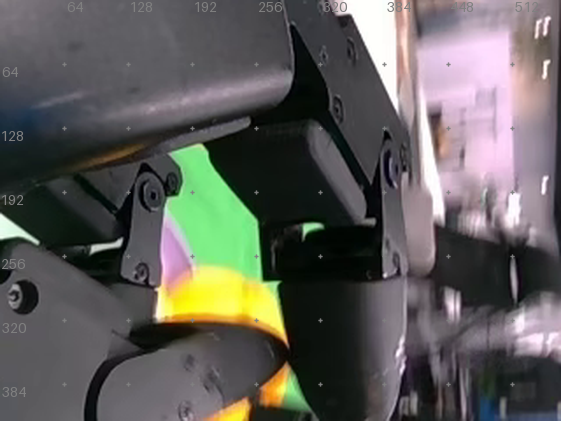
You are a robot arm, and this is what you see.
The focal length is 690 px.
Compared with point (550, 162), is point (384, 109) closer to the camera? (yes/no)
yes

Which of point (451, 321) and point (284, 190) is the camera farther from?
point (451, 321)

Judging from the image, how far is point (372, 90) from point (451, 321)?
about 247.9 cm

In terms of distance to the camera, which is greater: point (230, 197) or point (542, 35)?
point (542, 35)

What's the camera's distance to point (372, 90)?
about 12.7 cm

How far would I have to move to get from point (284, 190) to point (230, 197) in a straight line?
about 50.9 cm

